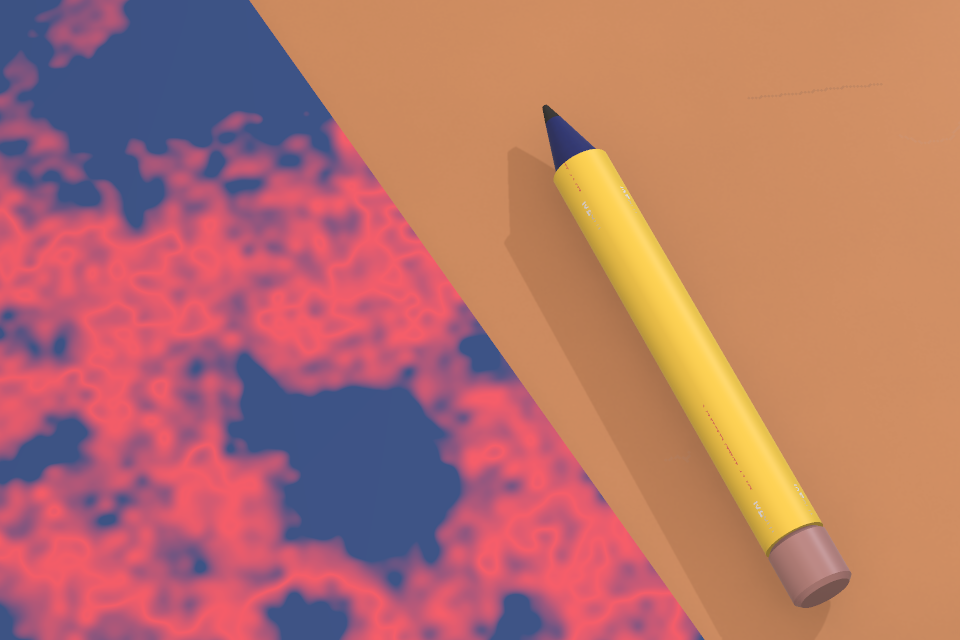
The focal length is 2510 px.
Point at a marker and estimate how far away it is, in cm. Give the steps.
Pixel: (696, 370)
Opposite edges: (659, 367), (713, 337)
Apparent size = sqrt((713 - 659)**2 + (367 - 337)**2) = 62 px
Actual size ~ 1.2 cm
Distance from the camera = focal length * actual size / apparent size = 2510 * 1.2 / 62 = 48.6 cm
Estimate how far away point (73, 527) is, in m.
0.481
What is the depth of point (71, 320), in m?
0.502
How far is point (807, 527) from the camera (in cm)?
46.8
